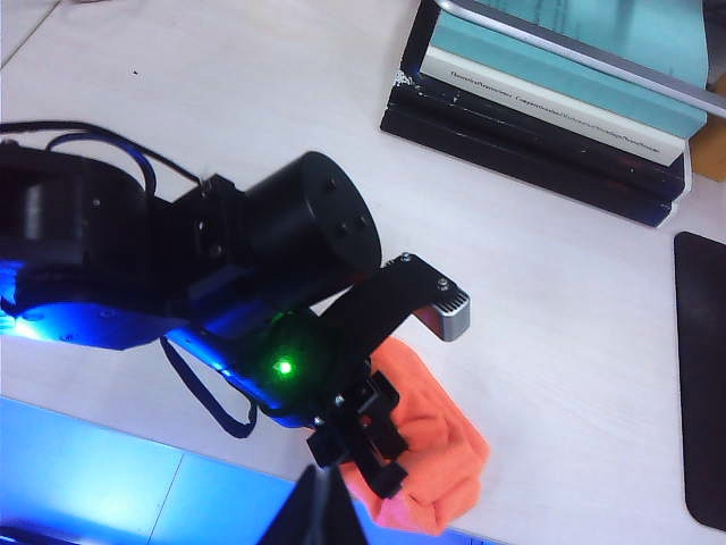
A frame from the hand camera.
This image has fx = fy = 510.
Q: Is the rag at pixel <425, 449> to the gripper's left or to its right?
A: Right.
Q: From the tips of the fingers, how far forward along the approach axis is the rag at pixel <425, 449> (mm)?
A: About 162 millimeters.
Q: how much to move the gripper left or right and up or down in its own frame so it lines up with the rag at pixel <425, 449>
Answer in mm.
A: Right by 42 millimeters, down by 189 millimeters.
